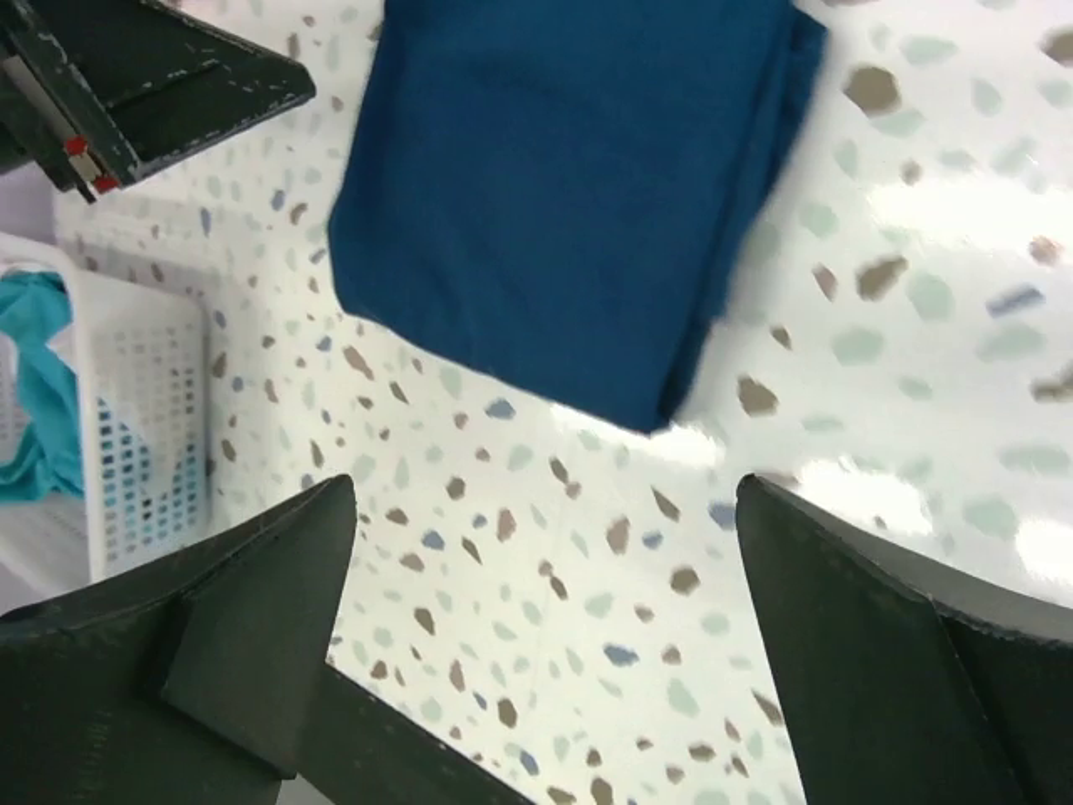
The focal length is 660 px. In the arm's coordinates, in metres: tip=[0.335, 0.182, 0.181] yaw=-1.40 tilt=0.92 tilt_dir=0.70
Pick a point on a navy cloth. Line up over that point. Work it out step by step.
Navy cloth: pixel (564, 166)
Going straight down, the gripper lands at: (760, 413)
Error right in the picture ≈ -0.087 m
Error up in the picture ≈ 0.110 m
Picture right, in the arm's axes = (cos(yaw), sin(yaw)) = (cos(-1.40), sin(-1.40)) = (0.170, -0.985)
Picture up, in the arm's axes = (-sin(yaw), cos(yaw)) = (0.985, 0.170)
Move = error right × picture right + error up × picture up = -0.087 × (0.170, -0.985) + 0.110 × (0.985, 0.170) = (0.094, 0.104) m
Goal = tip + move = (0.335, 0.182) + (0.094, 0.104) = (0.429, 0.286) m
Length of the move = √(0.094² + 0.104²) = 0.140 m
Lined up before moving (within 0.02 m)? 0.140 ≥ 0.02, so no
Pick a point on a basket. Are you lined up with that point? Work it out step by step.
Basket: pixel (136, 351)
Going straight down, the gripper lands at: (760, 413)
Error right in the picture ≈ -0.402 m
Error up in the picture ≈ 0.022 m
Picture right, in the arm's axes = (cos(yaw), sin(yaw)) = (cos(-1.40), sin(-1.40)) = (0.170, -0.985)
Picture up, in the arm's axes = (-sin(yaw), cos(yaw)) = (0.985, 0.170)
Move = error right × picture right + error up × picture up = -0.402 × (0.170, -0.985) + 0.022 × (0.985, 0.170) = (-0.047, 0.400) m
Goal = tip + move = (0.335, 0.182) + (-0.047, 0.400) = (0.288, 0.582) m
Length of the move = √((-0.047)² + 0.400²) = 0.403 m
Lined up (within 0.02 m)? 0.403 ≥ 0.02, so no
